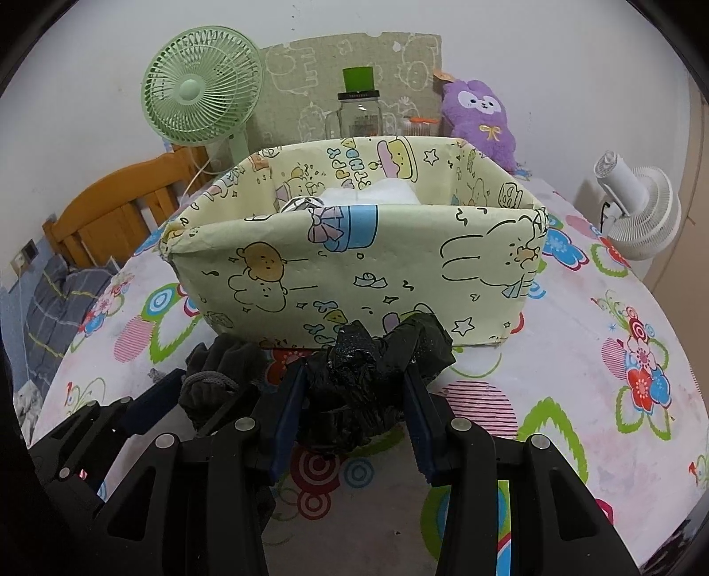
Along the viewing direction, how far away is pixel column 354, row 385? (in m) 0.104 m
What distance is there between pixel column 492, row 385 and pixel column 354, row 385? (in m) 0.093 m
Tell me whether pixel column 191, row 402 is closer to the camera than pixel column 492, row 385. yes
Work out how far pixel column 167, row 245 is from the camera's viewpoint. (in m) 0.109 m
